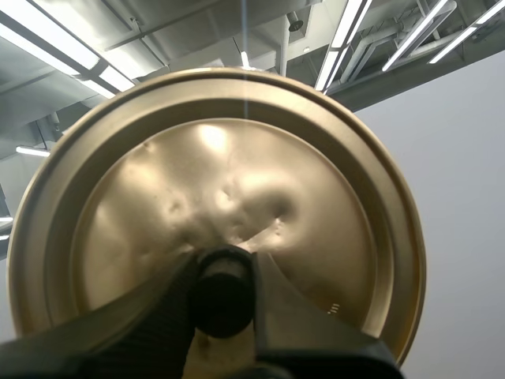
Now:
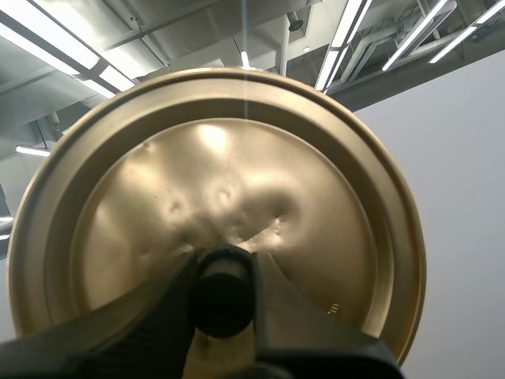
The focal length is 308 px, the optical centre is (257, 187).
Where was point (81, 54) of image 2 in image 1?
[81, 55]
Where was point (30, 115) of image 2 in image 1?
[30, 116]
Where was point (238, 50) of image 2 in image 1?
[238, 50]
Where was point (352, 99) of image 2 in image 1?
[352, 100]
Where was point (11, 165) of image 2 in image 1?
[11, 165]
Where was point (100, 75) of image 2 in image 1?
[100, 75]
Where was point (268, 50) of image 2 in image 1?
[268, 51]
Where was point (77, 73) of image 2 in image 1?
[77, 73]
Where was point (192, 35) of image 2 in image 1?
[192, 36]
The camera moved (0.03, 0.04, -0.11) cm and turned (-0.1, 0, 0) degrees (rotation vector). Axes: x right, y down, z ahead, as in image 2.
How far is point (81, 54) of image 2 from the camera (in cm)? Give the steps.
Same point in image 1: (81, 55)
Lens distortion: small
With the camera's turn undone = (81, 55) rotated by (0.1, 0, 0) degrees = (81, 54)
Shift in x = 81 − 81 = 0 px, too small to triangulate
Estimated depth ≈ 112.0 cm
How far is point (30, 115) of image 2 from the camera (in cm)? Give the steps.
Same point in image 1: (30, 116)
Lens distortion: small
With the camera's turn undone = (30, 116) rotated by (0.1, 0, 0) degrees = (30, 115)
Shift in x = 30 − 30 = 0 px, too small to triangulate
Estimated depth ≈ 299.3 cm
